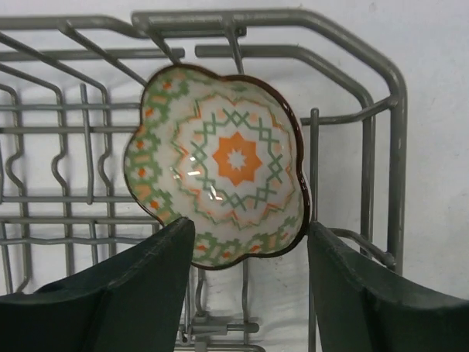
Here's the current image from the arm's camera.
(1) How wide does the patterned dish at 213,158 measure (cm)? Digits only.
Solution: 8
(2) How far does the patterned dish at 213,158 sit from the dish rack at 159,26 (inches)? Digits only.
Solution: 2
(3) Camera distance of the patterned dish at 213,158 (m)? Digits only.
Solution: 0.13
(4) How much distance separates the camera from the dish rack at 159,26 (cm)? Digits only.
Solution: 12
